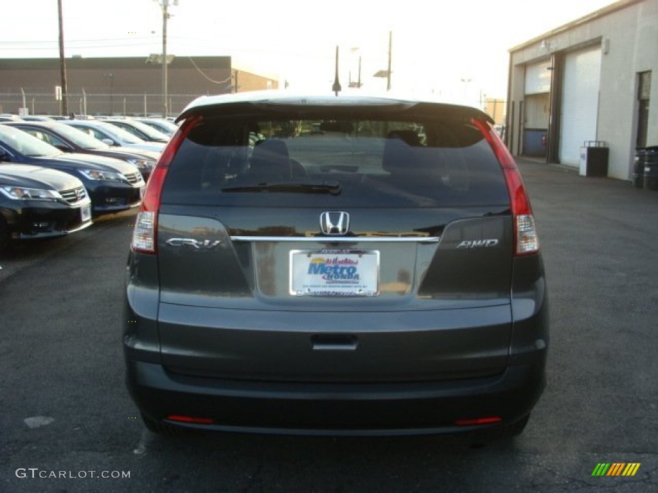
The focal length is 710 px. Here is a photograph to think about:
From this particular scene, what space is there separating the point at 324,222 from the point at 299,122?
0.58 meters

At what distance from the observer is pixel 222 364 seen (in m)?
2.81

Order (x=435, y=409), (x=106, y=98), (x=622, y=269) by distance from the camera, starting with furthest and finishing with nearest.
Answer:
(x=106, y=98) → (x=622, y=269) → (x=435, y=409)

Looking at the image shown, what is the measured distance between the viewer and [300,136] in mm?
3188

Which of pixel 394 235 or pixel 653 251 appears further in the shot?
pixel 653 251

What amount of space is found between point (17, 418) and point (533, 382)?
2741 millimetres

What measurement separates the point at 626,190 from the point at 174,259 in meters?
16.6

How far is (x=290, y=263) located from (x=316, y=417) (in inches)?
24.4

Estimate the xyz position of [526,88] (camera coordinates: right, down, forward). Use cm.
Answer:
(943, -753, 3378)

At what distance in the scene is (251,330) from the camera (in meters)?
2.79

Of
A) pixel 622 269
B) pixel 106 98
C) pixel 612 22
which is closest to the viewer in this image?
pixel 622 269

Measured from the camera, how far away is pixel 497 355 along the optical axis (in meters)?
2.84

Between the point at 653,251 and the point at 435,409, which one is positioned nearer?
the point at 435,409

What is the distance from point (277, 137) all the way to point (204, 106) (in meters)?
0.35

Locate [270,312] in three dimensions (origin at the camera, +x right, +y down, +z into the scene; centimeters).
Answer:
(-23, 26, 280)

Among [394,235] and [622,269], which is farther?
[622,269]

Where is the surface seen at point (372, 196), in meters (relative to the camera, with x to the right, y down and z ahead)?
(0.18, -0.20, 2.86)

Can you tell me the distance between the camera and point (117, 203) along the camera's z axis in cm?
1079

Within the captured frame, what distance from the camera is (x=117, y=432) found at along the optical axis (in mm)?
3713

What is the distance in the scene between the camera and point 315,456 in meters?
3.47

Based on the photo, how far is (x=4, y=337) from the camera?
5320 mm

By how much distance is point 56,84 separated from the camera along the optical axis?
7512cm

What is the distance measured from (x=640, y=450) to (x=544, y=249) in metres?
5.86
